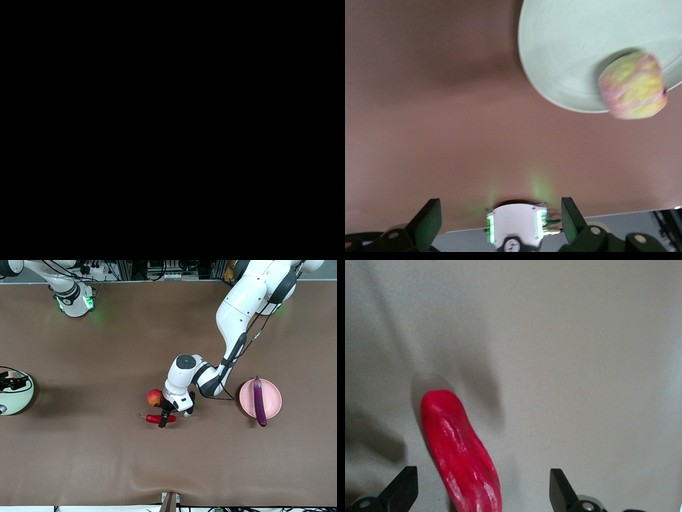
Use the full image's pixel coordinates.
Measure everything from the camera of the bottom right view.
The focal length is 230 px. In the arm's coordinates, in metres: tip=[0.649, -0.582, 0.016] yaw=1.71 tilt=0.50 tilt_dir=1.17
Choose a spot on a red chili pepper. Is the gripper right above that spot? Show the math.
Red chili pepper: pixel (462, 457)
Where the gripper would land: (484, 481)
Gap right in the image ≈ -0.016 m
Gap up in the image ≈ 0.031 m
Image right, in the arm's axes = (cos(yaw), sin(yaw)) = (cos(1.71), sin(1.71)) = (-0.139, 0.990)
Image up, in the arm's axes = (-sin(yaw), cos(yaw)) = (-0.990, -0.139)
Move = gap right × image right + gap up × image up = -0.016 × (-0.139, 0.990) + 0.031 × (-0.990, -0.139) = (-0.028, -0.020) m
Goal = tip + move = (0.649, -0.582) + (-0.028, -0.020) = (0.621, -0.602) m
Distance to move = √((-0.028)² + (-0.020)²) = 0.034 m
Lined up (within 0.02 m)? 0.034 ≥ 0.02, so no
